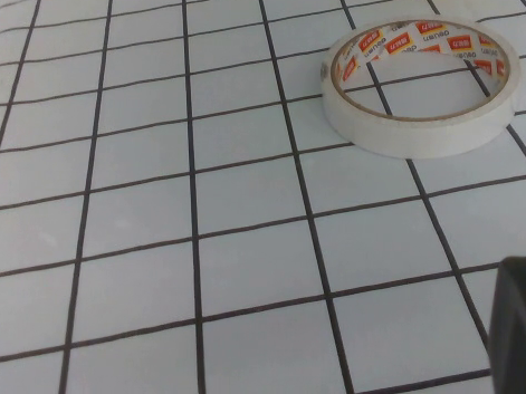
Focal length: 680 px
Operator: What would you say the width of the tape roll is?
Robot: About 92 millimetres
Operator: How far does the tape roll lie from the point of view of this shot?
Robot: About 305 millimetres
